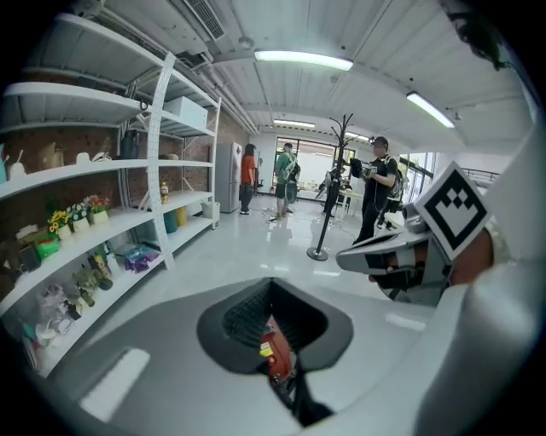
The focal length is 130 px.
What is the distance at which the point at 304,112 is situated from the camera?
2665mm

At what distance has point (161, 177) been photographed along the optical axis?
4.464 ft

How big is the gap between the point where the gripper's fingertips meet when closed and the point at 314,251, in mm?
1607

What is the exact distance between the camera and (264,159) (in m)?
4.832

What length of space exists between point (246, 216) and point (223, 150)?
54.05 inches

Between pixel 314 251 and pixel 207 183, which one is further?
pixel 207 183

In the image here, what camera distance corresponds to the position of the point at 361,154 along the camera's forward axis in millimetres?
4101

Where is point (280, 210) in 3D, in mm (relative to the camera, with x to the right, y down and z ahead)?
(185, -182, 2832)

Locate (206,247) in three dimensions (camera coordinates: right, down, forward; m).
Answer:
(-0.783, 0.343, 1.442)

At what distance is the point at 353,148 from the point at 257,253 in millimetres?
5247

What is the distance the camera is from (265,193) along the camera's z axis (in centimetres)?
525.7

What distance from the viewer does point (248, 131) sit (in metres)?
4.149

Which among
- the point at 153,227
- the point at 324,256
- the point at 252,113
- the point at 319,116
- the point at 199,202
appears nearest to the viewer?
the point at 153,227

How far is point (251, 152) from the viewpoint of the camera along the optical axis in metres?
2.325

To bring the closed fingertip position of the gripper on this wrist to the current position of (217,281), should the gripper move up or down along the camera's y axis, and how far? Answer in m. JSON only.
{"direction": "down", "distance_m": 0.484}

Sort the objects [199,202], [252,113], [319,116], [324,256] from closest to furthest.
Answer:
[324,256] < [199,202] < [319,116] < [252,113]

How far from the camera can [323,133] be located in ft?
13.698

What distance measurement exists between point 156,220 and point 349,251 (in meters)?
1.233

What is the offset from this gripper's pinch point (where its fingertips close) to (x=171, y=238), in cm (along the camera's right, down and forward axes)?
(-110.4, 15.4, 108.0)

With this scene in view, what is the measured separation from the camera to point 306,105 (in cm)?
249.0

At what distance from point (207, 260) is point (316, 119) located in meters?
4.192

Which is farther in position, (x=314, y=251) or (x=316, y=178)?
(x=316, y=178)

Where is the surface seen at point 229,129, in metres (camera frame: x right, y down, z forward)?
(-1.126, -2.357, 2.913)

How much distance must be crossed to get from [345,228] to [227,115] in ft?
12.757

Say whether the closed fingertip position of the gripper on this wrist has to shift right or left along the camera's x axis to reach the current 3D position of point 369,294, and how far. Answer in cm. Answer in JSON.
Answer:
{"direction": "right", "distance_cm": 92.7}

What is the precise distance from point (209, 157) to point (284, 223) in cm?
203.2
